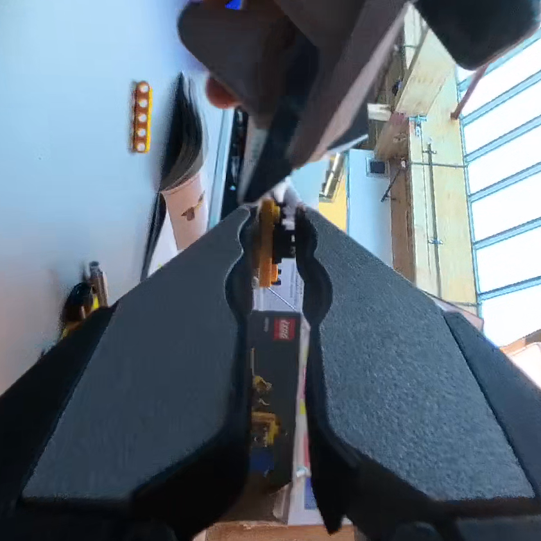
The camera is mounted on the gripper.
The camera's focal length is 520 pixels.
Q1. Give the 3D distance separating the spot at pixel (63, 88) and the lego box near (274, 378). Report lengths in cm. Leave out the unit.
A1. 31.8

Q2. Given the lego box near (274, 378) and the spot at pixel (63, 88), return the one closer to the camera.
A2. spot at pixel (63, 88)

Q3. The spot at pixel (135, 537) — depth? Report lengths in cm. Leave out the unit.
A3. 6.1

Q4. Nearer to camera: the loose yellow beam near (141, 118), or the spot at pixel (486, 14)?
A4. spot at pixel (486, 14)

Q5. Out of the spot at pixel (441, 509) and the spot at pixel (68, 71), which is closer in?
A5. spot at pixel (441, 509)

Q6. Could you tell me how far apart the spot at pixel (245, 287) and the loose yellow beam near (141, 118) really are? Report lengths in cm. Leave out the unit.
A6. 20.5

